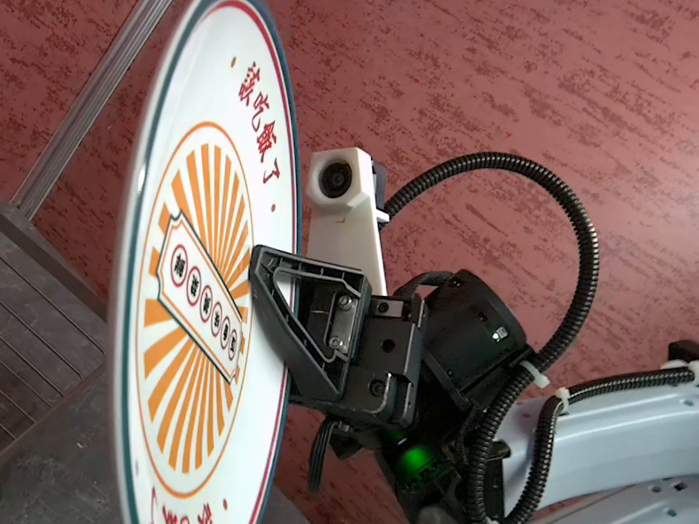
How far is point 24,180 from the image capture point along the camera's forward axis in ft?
2.56

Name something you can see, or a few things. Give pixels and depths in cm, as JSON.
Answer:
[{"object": "plate", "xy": [196, 307], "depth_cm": 15.2}]

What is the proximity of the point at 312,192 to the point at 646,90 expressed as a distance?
61.5 centimetres

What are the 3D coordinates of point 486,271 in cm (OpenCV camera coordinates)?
(17.1, 1.2, 76.3)

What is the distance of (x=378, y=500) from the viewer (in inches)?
29.58

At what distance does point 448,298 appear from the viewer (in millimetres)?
352

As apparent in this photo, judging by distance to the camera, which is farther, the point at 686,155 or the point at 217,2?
the point at 686,155

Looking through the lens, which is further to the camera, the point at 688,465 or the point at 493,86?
the point at 493,86

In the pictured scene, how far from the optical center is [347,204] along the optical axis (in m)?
0.30

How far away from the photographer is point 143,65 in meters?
0.81

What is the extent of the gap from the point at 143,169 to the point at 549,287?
0.72 metres

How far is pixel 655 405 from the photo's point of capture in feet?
1.35

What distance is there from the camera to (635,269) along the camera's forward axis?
752 millimetres

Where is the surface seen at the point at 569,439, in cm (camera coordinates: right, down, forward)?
(13.6, 10.9, 38.6)

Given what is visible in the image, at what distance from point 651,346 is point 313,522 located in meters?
0.48

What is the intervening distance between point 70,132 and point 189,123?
2.667 feet

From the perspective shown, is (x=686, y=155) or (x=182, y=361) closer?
(x=182, y=361)

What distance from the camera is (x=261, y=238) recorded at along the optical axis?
0.23m
